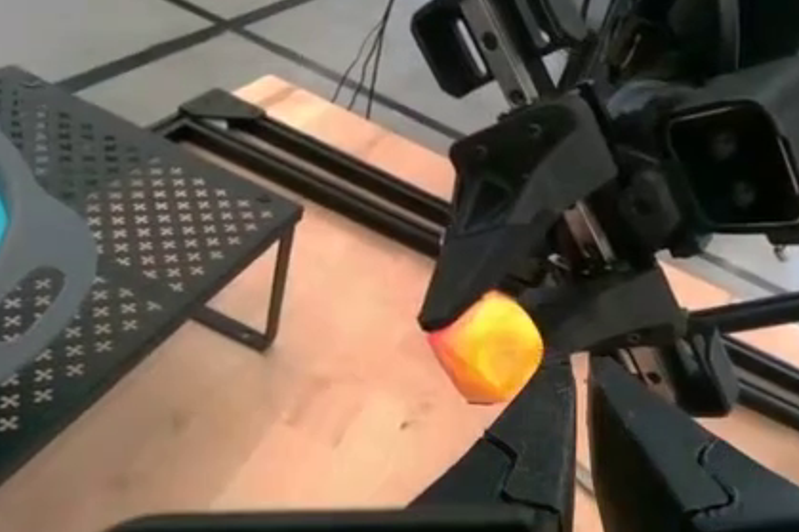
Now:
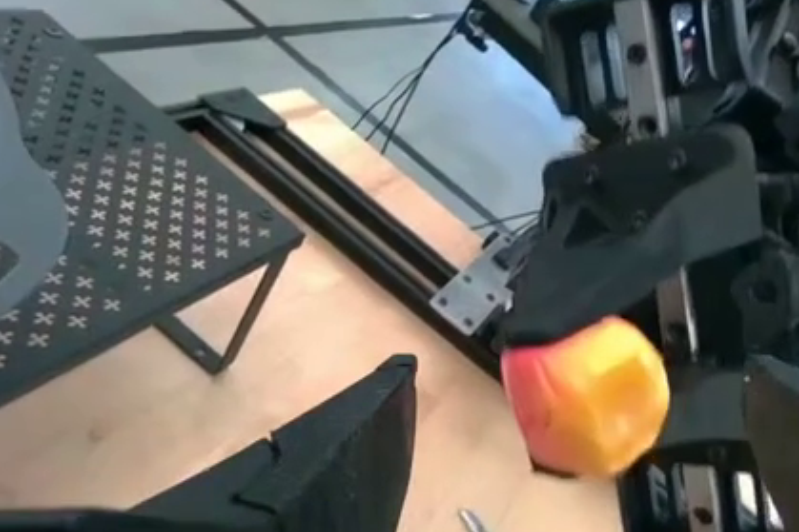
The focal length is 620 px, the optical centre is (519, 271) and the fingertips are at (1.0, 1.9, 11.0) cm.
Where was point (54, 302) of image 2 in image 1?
[106, 313]
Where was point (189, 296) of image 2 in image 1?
[215, 285]
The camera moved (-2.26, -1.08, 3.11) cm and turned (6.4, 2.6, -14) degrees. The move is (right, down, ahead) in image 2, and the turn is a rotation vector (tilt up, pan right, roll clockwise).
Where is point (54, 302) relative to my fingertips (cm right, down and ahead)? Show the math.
Same point in image 1: (106, 313)
Lens distortion: small
With the camera's turn undone = (106, 313) rotated by (-6.4, -2.6, 14) degrees = (56, 276)
Disparity in y = 276 - 302 = -26 px
Pixels from centre = 276 - 271 = 5 px
Depth = (focal length * move down - pixels from centre * move ahead) / disparity = (620 * (-1.08) - 5 * 3.11) / (-26) = (-669.6 - 15.55) / (-26) = -685.15 / (-26) = 26.4 cm
Right of the camera ≈ -20.1 cm
Down from the camera ≈ 1.3 cm
From the fingertips = (right, down, depth) - fingertips = (-20.1, 1.3, 26.4) - (1.0, 1.9, 11.0) = (-21.1, -0.6, 15.4) cm
Between the fingers? no
